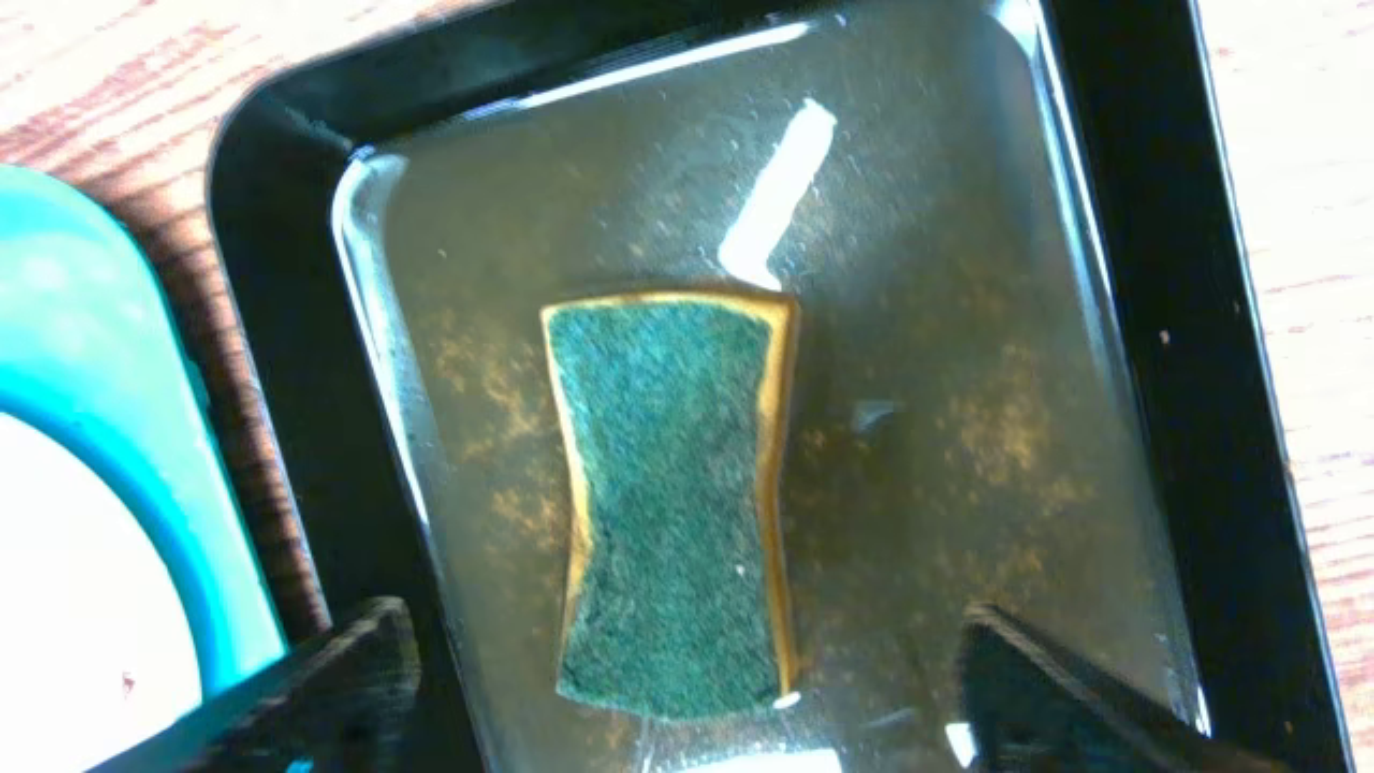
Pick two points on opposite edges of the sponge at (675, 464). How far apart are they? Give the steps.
True size ~ 9.3 cm
Edges: (669, 294), (686, 718)
Size in pixels = sqrt((686 - 669)**2 + (718 - 294)**2) = 424 px
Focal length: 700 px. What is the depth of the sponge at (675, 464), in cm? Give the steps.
Depth = focal length * true size / size in pixels = 700 * 9.3 / 424 = 15.4 cm
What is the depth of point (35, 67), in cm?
18.9
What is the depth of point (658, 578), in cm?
15.3
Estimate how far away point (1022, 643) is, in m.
0.08
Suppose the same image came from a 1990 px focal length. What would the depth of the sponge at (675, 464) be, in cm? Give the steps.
Depth = focal length * true size / size in pixels = 1990 * 9.3 / 424 = 43.6 cm
